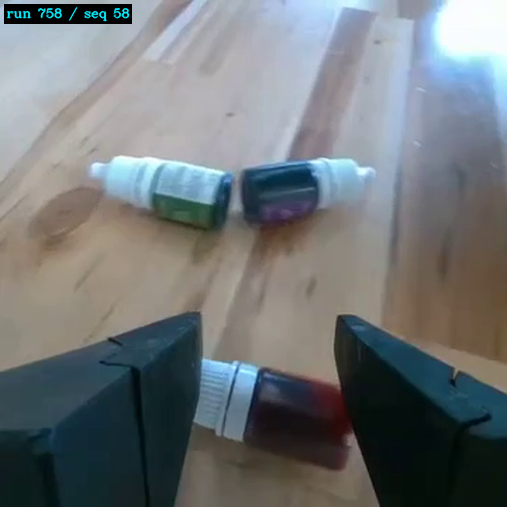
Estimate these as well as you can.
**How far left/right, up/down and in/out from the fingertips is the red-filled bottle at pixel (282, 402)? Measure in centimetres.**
right: 0.2, down: 1.3, back: 0.8

